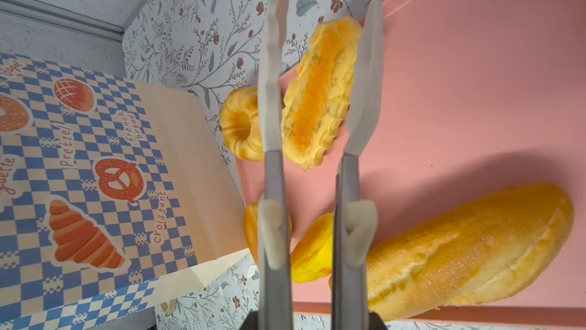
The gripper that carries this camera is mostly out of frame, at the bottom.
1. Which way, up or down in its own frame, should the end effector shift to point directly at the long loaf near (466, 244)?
Down
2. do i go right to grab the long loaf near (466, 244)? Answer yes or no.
Yes
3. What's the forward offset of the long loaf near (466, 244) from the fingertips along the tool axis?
Around 75 millimetres
